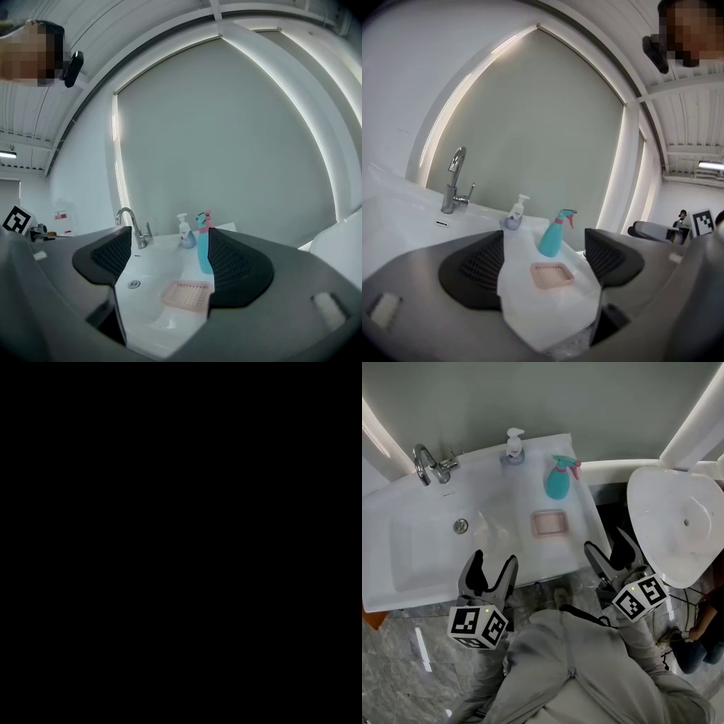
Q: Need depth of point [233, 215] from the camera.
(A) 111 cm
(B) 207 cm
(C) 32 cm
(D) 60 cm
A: (D) 60 cm
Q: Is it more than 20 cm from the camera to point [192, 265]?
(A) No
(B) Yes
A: (B) Yes
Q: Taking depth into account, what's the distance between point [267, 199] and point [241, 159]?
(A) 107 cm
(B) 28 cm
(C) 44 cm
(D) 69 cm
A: (B) 28 cm
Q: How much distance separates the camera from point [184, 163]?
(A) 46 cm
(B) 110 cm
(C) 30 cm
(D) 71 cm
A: (D) 71 cm
